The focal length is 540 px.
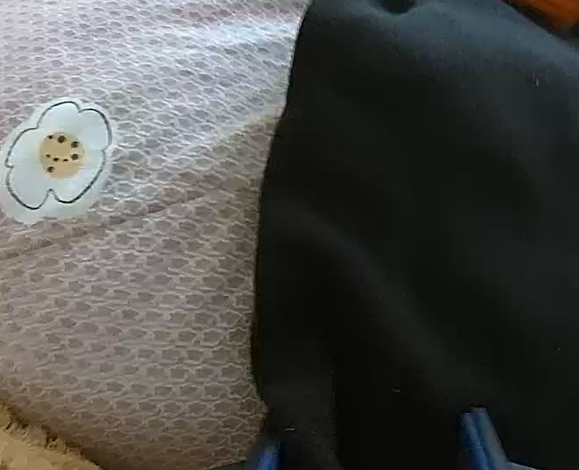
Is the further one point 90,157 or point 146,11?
point 146,11

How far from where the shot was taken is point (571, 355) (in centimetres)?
11.7

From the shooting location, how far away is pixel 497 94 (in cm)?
13.6

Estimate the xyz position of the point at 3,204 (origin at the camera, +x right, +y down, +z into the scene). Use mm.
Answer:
(-75, -10, 127)

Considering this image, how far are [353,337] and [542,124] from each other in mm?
82

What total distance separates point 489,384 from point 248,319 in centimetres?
5.8

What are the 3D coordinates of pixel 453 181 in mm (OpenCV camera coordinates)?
(39, -13, 126)

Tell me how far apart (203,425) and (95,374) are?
0.03 m

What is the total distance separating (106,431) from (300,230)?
0.223 feet

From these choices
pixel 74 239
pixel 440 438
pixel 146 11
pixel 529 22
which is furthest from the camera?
pixel 529 22

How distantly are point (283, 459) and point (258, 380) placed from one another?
0.062ft

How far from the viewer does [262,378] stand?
0.373 feet

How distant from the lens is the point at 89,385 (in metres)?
0.12

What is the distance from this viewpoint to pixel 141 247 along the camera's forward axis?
12.9 centimetres

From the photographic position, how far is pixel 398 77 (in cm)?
12.9

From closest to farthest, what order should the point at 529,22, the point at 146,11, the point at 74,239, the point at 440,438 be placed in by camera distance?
the point at 440,438, the point at 74,239, the point at 146,11, the point at 529,22

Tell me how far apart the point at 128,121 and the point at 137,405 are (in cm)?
7.3

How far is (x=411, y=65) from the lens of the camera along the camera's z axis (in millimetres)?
131

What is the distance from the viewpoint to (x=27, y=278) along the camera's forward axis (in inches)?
4.88

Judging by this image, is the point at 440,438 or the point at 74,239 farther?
the point at 74,239

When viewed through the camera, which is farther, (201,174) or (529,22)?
(529,22)

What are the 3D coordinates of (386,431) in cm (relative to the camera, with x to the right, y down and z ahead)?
(2.0, 4.1, 10.7)

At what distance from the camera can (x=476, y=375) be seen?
11.2cm
